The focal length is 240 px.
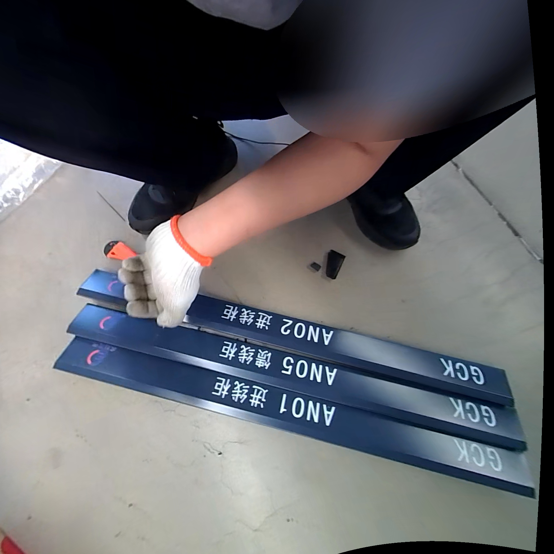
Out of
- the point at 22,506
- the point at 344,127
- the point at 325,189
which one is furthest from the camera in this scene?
the point at 22,506

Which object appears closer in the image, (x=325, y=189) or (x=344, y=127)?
(x=325, y=189)

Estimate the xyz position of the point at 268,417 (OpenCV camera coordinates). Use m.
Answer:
(-0.013, 0.228, 0.393)

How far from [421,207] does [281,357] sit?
45.4cm

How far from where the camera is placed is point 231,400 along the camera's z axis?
403mm

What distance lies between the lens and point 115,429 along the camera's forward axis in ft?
1.369

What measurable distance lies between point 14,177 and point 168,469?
715mm

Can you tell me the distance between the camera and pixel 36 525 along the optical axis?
14.89 inches

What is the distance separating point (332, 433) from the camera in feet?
1.269

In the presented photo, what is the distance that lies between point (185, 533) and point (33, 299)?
0.508m

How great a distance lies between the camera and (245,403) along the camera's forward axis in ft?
1.320

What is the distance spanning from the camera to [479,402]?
410mm

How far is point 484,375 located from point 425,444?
0.166 meters

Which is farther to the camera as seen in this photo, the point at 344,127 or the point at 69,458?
the point at 69,458

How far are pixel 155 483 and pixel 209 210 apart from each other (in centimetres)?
44.5

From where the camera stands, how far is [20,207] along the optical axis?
1.840 ft

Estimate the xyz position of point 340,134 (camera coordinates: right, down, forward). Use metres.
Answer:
(0.093, -0.209, 0.354)

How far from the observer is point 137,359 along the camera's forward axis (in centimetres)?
43.2

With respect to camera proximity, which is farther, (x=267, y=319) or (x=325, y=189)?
(x=267, y=319)

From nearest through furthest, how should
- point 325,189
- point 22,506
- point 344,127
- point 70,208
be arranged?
point 325,189 < point 344,127 < point 22,506 < point 70,208

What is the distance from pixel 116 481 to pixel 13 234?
0.557 meters

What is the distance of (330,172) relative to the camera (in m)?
0.253

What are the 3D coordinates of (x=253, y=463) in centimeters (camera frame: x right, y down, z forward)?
(-3.9, 30.9, 40.1)
